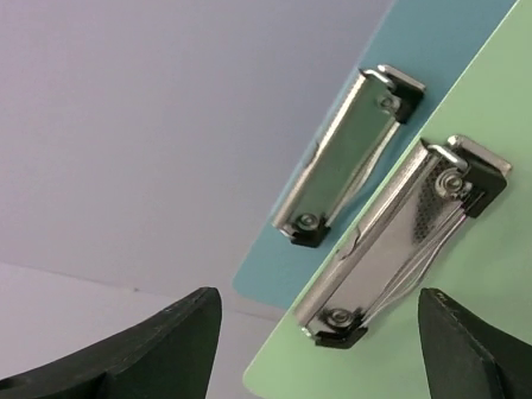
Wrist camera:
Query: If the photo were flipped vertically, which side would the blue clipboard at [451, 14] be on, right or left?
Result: right
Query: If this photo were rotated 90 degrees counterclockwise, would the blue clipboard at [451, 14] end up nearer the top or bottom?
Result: top
